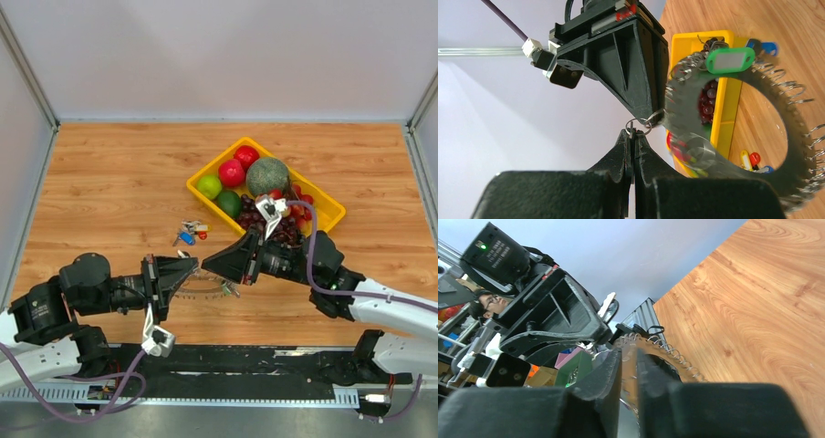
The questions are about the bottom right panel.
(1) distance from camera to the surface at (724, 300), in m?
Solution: 0.467 metres.
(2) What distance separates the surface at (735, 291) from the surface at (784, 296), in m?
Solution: 0.104 metres.
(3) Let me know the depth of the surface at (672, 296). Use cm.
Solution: 64.2 centimetres.
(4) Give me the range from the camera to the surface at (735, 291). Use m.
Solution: 0.455 metres.
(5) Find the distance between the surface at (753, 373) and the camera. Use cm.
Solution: 33.0 centimetres.
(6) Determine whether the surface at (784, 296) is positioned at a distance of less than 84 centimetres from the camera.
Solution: Yes.
